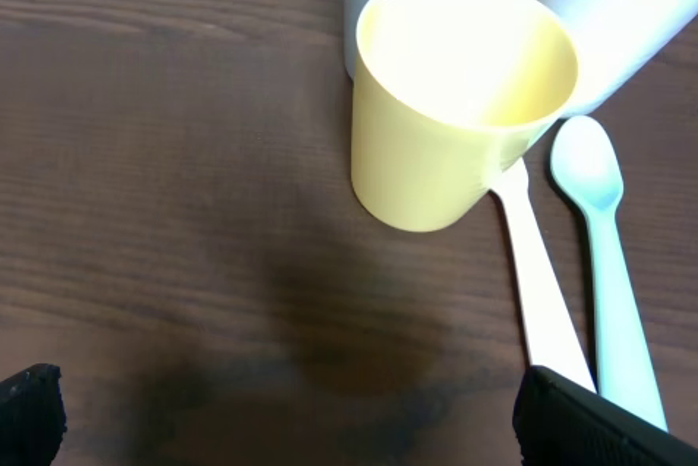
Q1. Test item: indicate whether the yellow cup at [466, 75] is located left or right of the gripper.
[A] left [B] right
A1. B

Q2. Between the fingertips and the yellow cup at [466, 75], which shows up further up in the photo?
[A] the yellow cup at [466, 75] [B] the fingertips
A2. A

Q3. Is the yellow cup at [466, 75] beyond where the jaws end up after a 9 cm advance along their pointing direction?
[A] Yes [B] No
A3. A

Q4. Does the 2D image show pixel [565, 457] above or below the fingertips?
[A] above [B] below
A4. B

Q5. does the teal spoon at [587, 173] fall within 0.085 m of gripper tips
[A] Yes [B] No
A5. B

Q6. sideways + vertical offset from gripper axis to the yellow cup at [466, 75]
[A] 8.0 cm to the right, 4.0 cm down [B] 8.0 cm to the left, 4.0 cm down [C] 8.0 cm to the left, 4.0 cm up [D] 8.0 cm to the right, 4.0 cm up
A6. D

